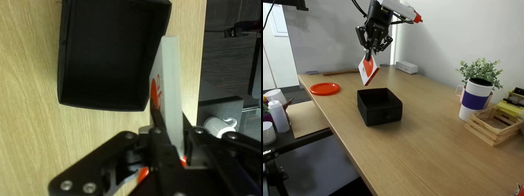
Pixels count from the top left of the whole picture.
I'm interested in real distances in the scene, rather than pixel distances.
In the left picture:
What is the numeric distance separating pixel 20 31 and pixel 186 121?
0.910ft

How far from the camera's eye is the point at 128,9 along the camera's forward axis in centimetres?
31.3

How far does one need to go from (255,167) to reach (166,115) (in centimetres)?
5.9

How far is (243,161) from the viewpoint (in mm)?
111

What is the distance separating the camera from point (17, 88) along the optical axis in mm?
325

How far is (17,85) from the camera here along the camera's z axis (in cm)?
32.4

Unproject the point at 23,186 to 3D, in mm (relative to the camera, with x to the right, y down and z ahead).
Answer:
(-212, 176, 397)

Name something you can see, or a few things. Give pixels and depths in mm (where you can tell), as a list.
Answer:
- box (63, 60)
- book (171, 71): 138 mm

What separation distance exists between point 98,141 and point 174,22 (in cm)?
26.3

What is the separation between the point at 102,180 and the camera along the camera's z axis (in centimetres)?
8.9

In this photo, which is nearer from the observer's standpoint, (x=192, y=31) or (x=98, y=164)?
(x=98, y=164)

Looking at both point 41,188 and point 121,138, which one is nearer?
point 121,138

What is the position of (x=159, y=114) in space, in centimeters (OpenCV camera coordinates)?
(2.3, 1.3, 15.5)

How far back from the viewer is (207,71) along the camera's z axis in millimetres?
1348

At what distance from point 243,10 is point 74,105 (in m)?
1.329

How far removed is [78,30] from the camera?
0.308 metres

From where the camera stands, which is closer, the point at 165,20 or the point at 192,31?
the point at 165,20

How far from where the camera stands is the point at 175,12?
1.107 ft
